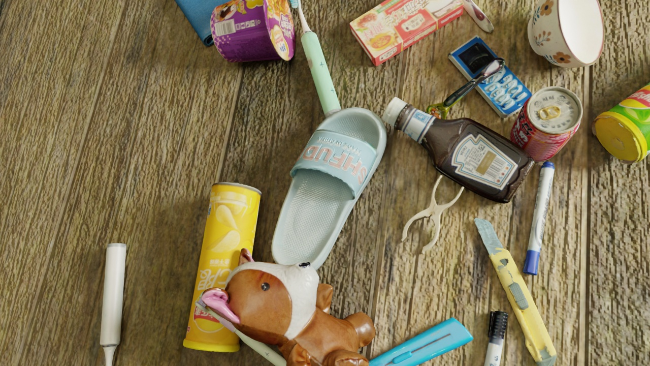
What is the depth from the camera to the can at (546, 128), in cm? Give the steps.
Edges: (573, 92), (523, 149)
True size across the view ≈ 9.4 cm
Apparent size = √((573 − 523)² + (149 − 92)²) = 76 px
Focal length ≈ 470 px
Depth = focal length × true size ÷ apparent size = 470 × 9.4 ÷ 76 = 58.1 cm
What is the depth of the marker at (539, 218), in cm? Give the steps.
Edges: (549, 161), (529, 274)
True size across the view ≈ 14.3 cm
Apparent size = √((549 − 529)² + (274 − 161)²) = 115 px
Depth = focal length × true size ÷ apparent size = 470 × 14.3 ÷ 115 = 58.4 cm
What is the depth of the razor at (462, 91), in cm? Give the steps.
Edges: (431, 114), (505, 62)
True size across the view ≈ 12.3 cm
Apparent size = √((505 − 431)² + (114 − 62)²) = 90 px
Depth = focal length × true size ÷ apparent size = 470 × 12.3 ÷ 90 = 64.2 cm
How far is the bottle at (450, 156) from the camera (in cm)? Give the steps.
Edges: (387, 106), (521, 183)
True size across the view ≈ 20.1 cm
Apparent size = √((521 − 387)² + (183 − 106)²) = 155 px
Depth = focal length × true size ÷ apparent size = 470 × 20.1 ÷ 155 = 60.9 cm
